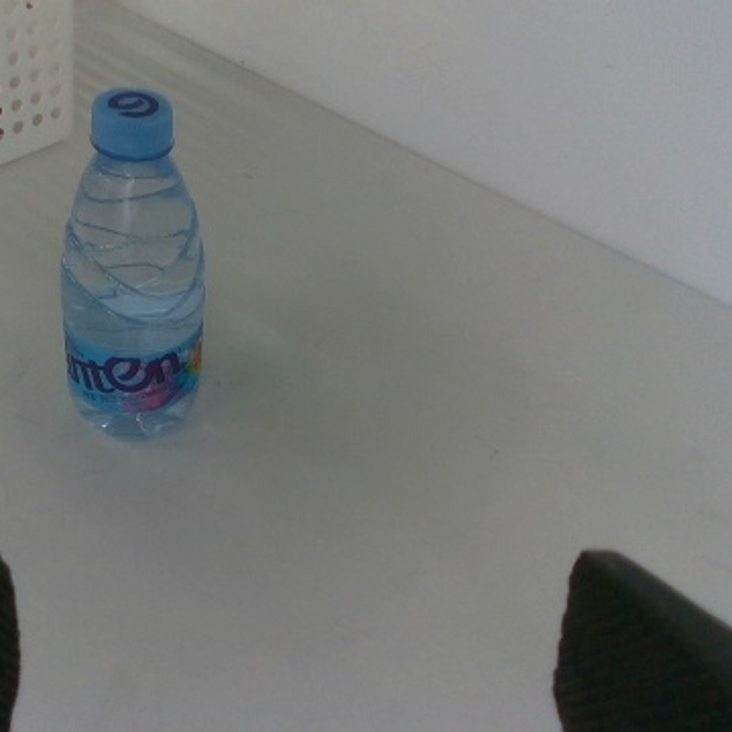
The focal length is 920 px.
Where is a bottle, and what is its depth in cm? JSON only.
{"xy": [131, 263], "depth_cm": 37.4}
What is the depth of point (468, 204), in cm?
62.4
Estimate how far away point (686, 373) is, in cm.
51.1
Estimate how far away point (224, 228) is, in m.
0.575
